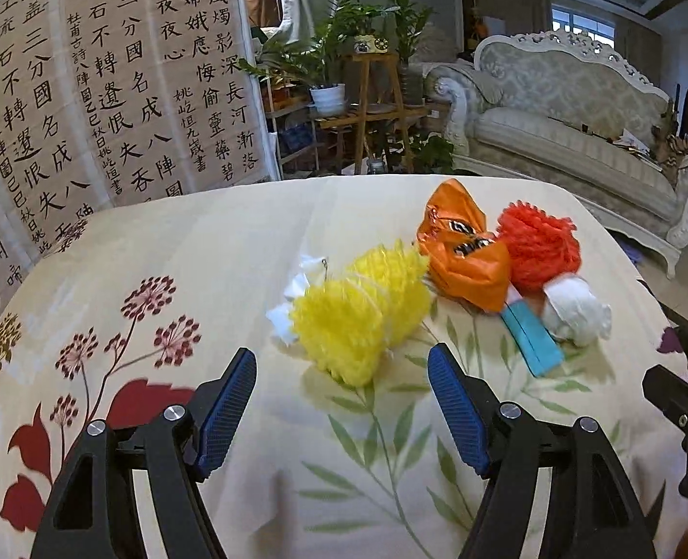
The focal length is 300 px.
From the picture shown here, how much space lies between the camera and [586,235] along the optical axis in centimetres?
22.3

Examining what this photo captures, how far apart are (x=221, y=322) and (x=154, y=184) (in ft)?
2.773

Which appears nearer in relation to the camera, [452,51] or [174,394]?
[174,394]

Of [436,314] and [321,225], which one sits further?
[321,225]

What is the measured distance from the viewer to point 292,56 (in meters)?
0.985

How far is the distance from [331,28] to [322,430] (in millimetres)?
1355

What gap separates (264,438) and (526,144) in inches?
64.29

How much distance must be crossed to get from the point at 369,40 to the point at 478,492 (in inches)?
55.30

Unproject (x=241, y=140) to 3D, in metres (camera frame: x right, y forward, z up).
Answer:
(-0.374, 0.949, 0.505)

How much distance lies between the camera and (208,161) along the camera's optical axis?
888 mm

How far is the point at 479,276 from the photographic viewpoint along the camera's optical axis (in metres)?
0.157

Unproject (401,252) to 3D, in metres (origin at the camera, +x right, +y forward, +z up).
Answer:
(0.031, 0.155, 0.014)

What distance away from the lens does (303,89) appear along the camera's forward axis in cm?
121.9

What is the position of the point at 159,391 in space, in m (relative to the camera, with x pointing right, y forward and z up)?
(-0.113, 0.148, -0.069)

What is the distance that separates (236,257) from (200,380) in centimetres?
11.6

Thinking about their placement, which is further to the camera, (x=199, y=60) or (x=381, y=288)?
(x=199, y=60)

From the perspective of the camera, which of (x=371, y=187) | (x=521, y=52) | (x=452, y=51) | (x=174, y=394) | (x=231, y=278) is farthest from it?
(x=452, y=51)

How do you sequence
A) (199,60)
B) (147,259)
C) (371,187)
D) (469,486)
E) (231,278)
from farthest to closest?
1. (199,60)
2. (371,187)
3. (147,259)
4. (231,278)
5. (469,486)

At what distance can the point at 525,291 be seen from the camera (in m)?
0.182

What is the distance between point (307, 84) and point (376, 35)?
39.0cm

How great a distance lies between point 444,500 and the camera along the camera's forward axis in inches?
3.93

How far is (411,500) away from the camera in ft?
0.336

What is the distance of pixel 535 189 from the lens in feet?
0.965
